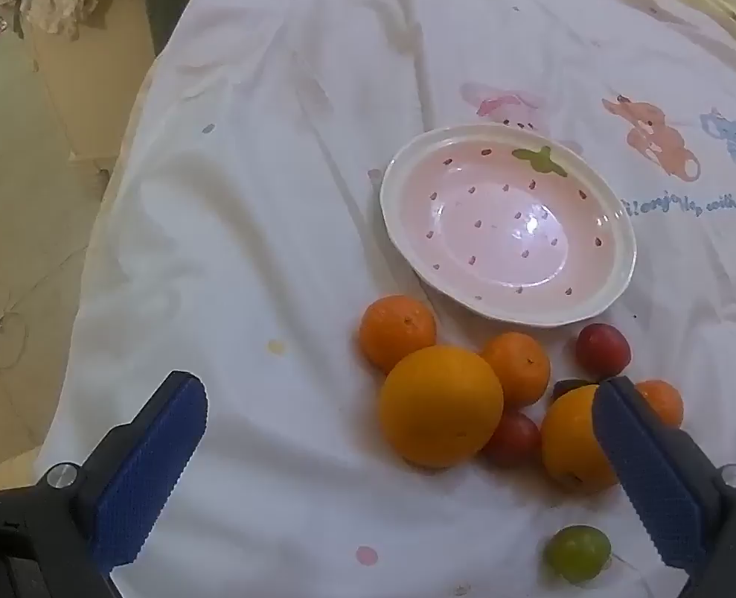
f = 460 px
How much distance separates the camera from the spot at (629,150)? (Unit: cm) Somewhere near 38.9 cm.
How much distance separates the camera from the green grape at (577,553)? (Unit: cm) Somewhere near 18.5 cm.
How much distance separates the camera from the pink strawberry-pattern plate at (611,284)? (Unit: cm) Somewhere near 29.1 cm.
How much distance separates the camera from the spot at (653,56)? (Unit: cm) Somewhere near 51.9 cm.
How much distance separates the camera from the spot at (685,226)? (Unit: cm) Somewhere near 33.8 cm.
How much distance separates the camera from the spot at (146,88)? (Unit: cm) Somewhere near 38.4 cm.
